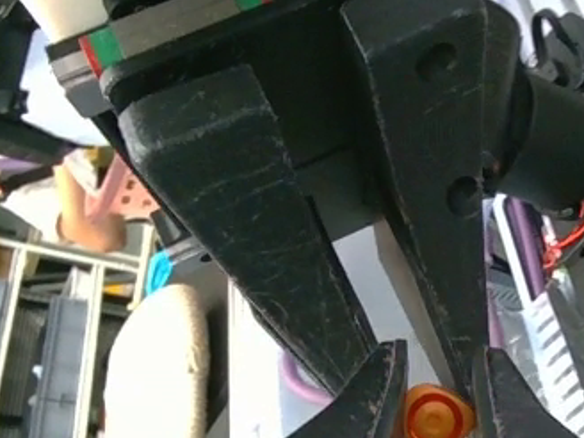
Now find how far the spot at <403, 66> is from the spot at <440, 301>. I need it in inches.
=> approx. 2.1 in
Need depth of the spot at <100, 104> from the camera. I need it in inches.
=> approx. 5.4 in
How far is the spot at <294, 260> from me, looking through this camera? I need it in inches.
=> approx. 5.9 in
